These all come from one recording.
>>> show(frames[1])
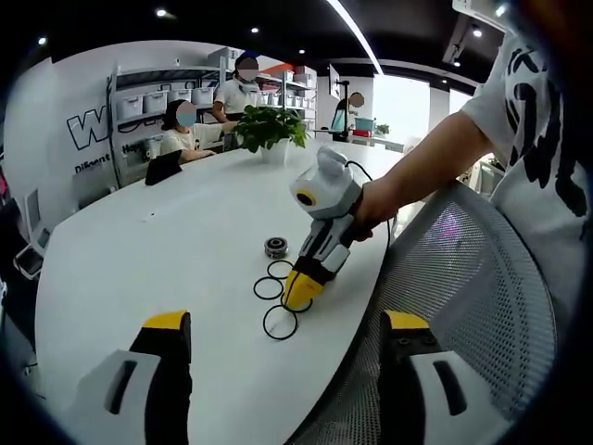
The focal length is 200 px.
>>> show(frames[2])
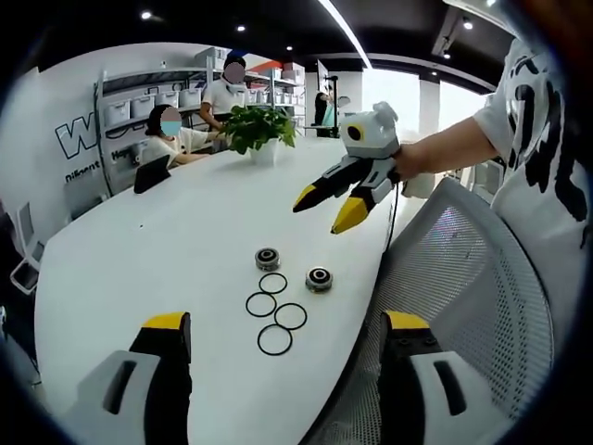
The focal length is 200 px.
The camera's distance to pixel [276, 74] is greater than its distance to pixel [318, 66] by 150.5 cm.
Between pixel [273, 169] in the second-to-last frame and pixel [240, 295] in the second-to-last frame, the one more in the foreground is pixel [240, 295] in the second-to-last frame.
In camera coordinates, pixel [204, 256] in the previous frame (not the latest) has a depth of 33.8 cm.
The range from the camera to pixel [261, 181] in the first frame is 70.5 cm.
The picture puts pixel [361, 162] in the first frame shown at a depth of 101.0 cm.
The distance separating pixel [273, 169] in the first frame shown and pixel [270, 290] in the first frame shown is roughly 67.1 cm.
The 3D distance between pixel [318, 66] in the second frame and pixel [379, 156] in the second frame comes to 198.7 cm.
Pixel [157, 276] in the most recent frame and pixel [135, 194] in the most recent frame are 68.1 cm apart.
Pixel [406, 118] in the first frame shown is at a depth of 403.0 cm.
